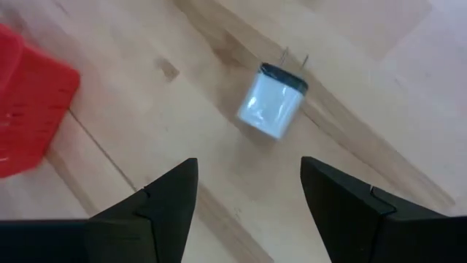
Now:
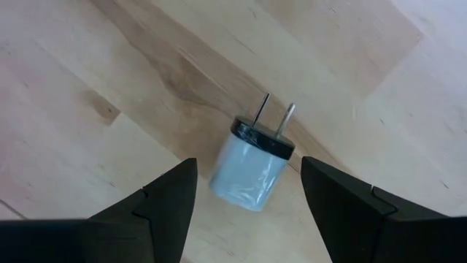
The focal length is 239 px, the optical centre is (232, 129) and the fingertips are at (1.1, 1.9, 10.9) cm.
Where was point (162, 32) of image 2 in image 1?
[215, 17]
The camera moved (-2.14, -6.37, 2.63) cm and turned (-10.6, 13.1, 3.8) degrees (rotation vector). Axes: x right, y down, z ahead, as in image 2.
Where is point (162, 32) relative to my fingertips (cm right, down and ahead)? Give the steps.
Match in image 1: (215, 17)
Lens distortion: small
Without the rotation = (215, 17) rotated by (10.6, -13.1, -3.8) degrees = (142, -47)
Disparity in y = -47 − 32 = -79 px
Pixels from centre = -47 − 129 = -176 px
Depth = (focal length × move down − pixels from centre × move ahead) / disparity = (239 × (-6.37) − (-176) × 2.63) / (-79) = (-1522.43 − (-462.88)) / (-79) = -1059.55 / (-79) = 13.4 cm
Right of the camera = (x − centre x) × depth / focal length = (162 − 232) × 13.4 / 239 = -3.9 cm
Down from the camera = (y − centre y) × depth / focal length = (32 − 129) × 13.4 / 239 = -5.4 cm
Offset = (right, down, depth) − fingertips = (-3.9, -5.4, 13.4) − (1.1, 1.9, 10.9) = (-5.0, -7.3, 2.5) cm
Would closing now pinch that exact spot? no
